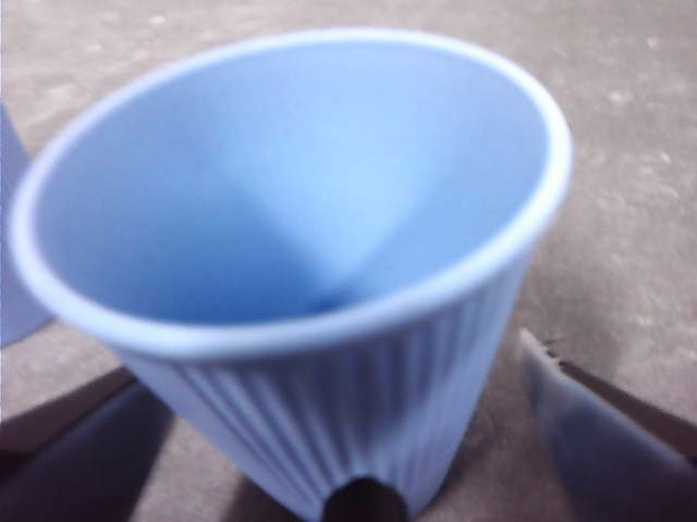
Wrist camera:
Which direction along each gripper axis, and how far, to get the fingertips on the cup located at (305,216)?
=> 1.4 cm to the left, 3.5 cm up and 1.2 cm forward.
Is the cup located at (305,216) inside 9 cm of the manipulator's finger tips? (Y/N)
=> Y.
